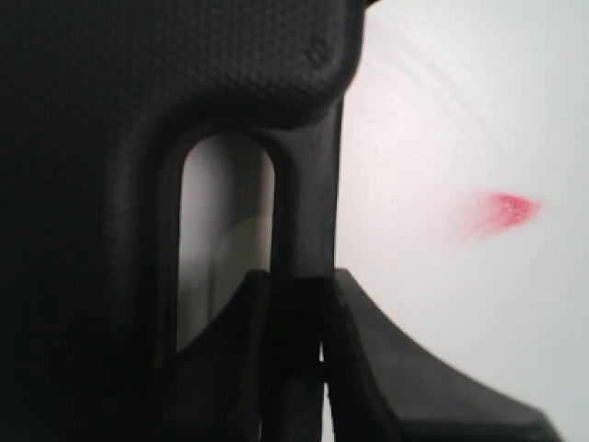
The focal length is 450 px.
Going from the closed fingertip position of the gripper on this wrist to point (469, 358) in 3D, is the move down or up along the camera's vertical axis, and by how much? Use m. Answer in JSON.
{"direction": "down", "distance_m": 0.026}

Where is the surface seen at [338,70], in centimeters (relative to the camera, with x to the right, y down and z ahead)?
(0.9, -2.6, 9.0)

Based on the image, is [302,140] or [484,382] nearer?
[302,140]

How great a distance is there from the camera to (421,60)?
150 millimetres

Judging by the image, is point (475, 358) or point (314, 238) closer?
point (314, 238)

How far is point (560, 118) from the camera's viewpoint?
16.1cm

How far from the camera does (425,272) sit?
160 mm

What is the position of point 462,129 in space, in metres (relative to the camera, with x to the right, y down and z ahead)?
(0.058, -0.024, 0.155)

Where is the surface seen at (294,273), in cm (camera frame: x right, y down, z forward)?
(0.0, 1.8, 11.0)

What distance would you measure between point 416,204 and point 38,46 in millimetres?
119

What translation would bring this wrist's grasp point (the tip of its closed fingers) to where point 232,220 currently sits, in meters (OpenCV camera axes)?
(-0.021, -0.026, 0.023)

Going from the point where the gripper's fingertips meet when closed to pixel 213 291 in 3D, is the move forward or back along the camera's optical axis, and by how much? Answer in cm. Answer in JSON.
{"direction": "forward", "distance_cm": 2.6}

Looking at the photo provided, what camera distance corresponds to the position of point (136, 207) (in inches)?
3.58

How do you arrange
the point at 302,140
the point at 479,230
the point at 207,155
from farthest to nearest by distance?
the point at 479,230 > the point at 207,155 > the point at 302,140

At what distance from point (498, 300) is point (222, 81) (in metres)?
0.132

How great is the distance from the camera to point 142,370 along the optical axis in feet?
0.319

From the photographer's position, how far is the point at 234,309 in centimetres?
9.3

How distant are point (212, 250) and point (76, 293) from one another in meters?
0.056

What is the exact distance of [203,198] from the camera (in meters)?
0.140

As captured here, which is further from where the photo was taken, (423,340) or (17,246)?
(423,340)

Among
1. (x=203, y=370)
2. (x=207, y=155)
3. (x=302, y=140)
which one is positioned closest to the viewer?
(x=203, y=370)

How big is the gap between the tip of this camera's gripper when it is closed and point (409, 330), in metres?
0.059

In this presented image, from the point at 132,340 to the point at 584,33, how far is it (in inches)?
6.80

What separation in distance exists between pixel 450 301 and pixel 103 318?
119mm

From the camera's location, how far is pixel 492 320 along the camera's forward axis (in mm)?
167

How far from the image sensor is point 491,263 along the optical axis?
16.3 cm
